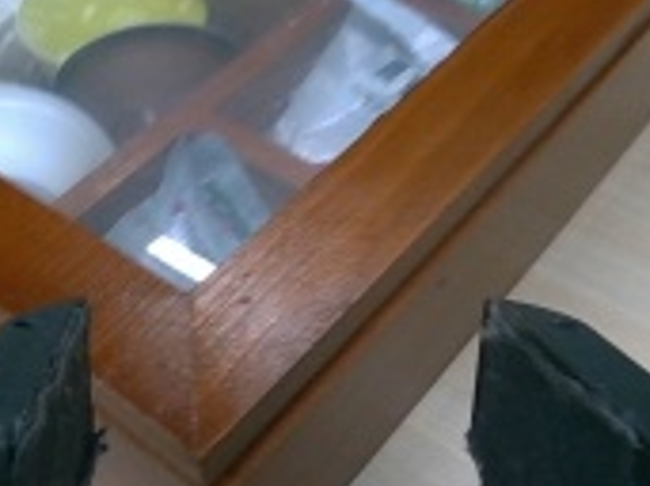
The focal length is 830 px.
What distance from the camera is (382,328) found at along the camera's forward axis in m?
0.14

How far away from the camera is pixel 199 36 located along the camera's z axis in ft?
0.66

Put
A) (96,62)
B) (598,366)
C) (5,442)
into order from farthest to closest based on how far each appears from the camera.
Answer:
(96,62), (598,366), (5,442)

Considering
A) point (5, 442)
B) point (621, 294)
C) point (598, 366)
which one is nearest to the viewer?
point (5, 442)

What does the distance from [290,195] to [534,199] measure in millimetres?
58

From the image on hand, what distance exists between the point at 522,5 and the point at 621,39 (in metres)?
0.02

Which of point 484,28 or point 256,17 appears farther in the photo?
point 256,17

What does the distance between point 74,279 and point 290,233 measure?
0.123 ft

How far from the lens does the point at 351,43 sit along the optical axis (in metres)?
0.20

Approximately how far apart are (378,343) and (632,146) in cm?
13.9

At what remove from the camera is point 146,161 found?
16.8 cm

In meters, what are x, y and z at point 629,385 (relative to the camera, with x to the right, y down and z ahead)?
(0.028, 0.014, 0.082)

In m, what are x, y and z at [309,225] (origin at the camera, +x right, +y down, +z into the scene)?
(-0.003, -0.003, 0.143)

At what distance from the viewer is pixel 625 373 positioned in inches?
3.30

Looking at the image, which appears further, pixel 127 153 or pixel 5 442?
pixel 127 153

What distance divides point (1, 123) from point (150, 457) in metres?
0.09

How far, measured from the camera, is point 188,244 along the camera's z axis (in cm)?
15.1

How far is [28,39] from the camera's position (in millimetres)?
203

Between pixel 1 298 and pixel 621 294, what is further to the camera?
pixel 621 294

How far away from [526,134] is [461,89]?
0.050ft

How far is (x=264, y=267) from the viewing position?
137 millimetres

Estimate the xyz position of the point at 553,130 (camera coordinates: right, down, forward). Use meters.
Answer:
(0.045, -0.022, 0.175)

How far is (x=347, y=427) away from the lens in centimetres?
15.6
